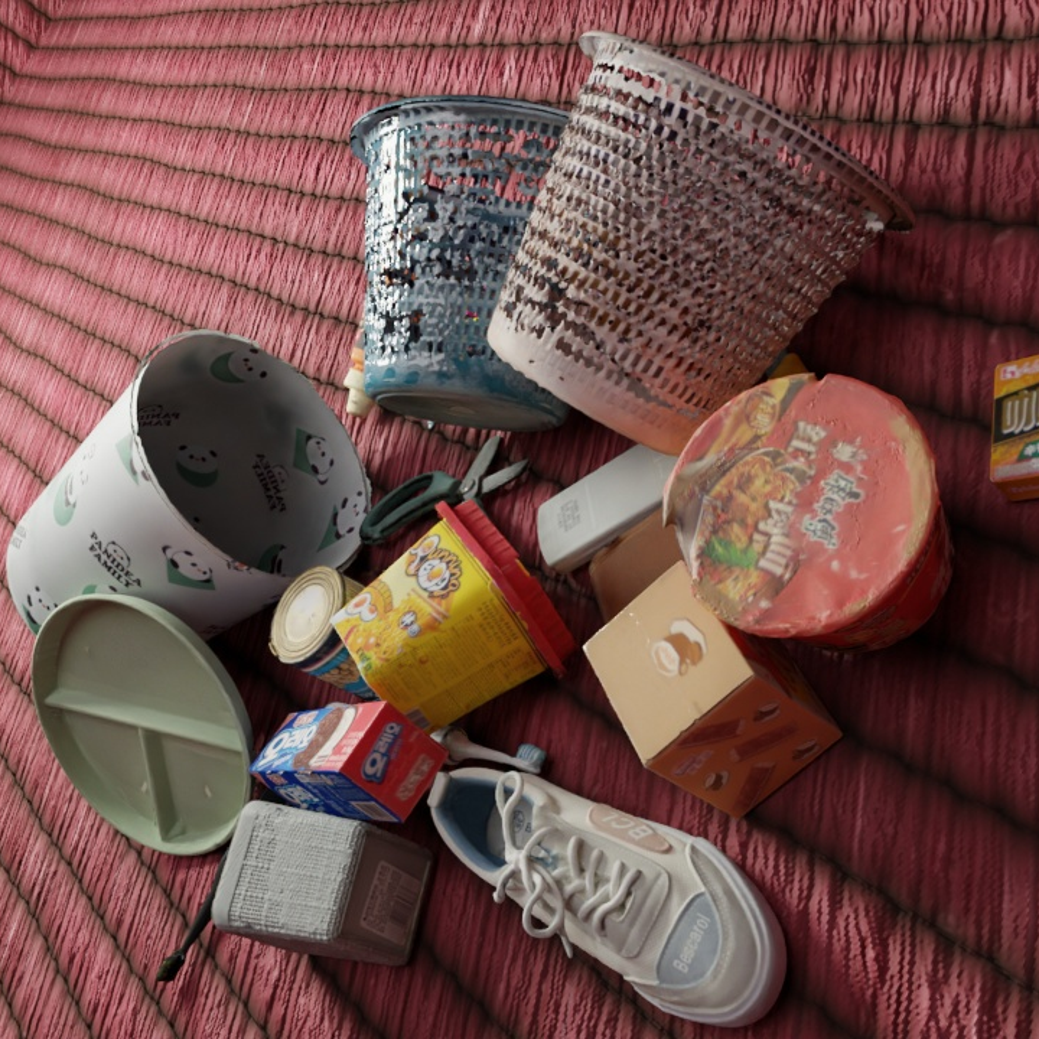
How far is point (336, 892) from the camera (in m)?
0.84
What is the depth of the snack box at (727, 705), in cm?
72.7
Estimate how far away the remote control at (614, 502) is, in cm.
88.6
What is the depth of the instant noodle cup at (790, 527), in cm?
69.5
